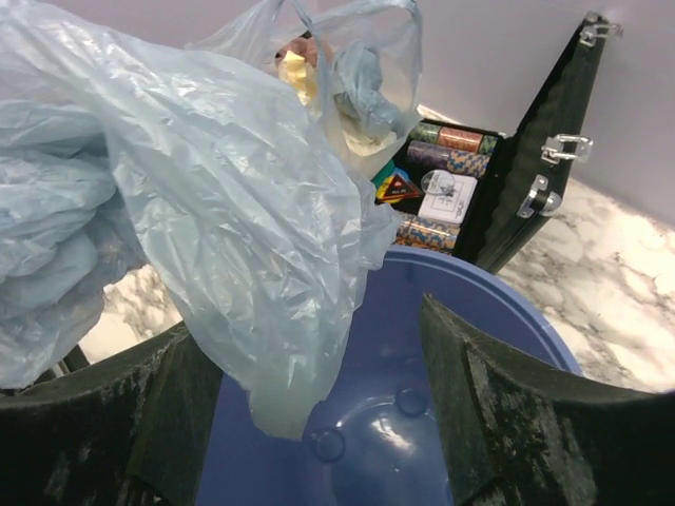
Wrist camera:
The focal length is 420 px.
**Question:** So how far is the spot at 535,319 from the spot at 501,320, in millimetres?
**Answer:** The distance from the spot at 535,319 to the spot at 501,320 is 27 millimetres.

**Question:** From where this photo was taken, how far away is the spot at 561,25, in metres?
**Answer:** From the viewpoint of this photo, the spot at 561,25 is 0.510 metres away.

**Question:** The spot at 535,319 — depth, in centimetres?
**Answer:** From where the picture was taken, the spot at 535,319 is about 25.5 centimetres away.

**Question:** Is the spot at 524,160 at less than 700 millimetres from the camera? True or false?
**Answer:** true

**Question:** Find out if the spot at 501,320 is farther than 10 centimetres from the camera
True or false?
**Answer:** true

